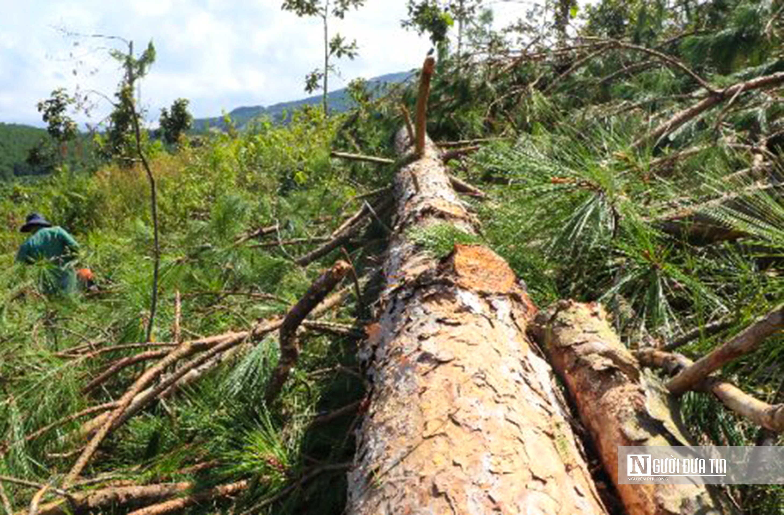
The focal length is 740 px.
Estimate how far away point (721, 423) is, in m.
2.747
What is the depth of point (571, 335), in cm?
291.5
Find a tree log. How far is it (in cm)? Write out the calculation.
Location: (460, 381)
Endpoints: (404, 134), (488, 512)
Apparent size = sqrt((488 - 404)^2 + (512 - 134)^2) = 387 px
Physical size: about 141.3 cm
Distance from the camera = focal length * physical size / apparent size = 740 * 141.3 / 387 = 270.2 cm
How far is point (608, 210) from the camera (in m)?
3.148
